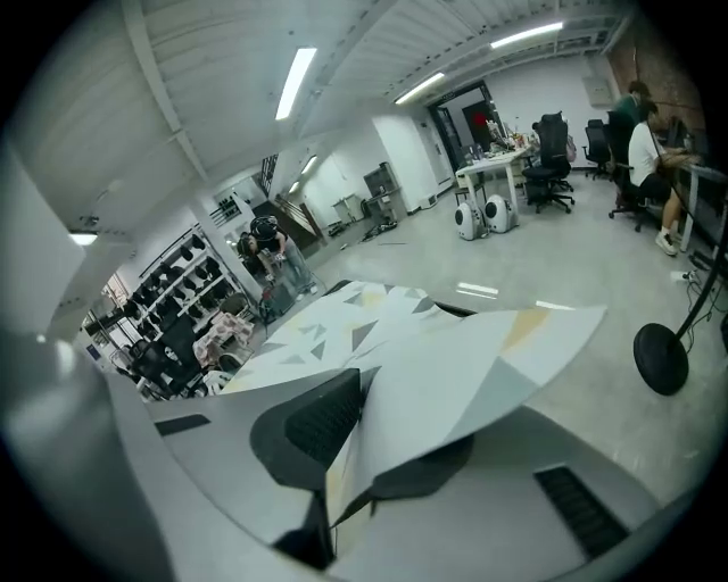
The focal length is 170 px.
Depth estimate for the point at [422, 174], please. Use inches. 151.4 in
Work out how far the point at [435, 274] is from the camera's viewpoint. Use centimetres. 170.9 cm
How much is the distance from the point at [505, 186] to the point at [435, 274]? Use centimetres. 307.3 cm
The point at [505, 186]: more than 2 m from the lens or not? Yes
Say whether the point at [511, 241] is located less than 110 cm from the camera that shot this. No
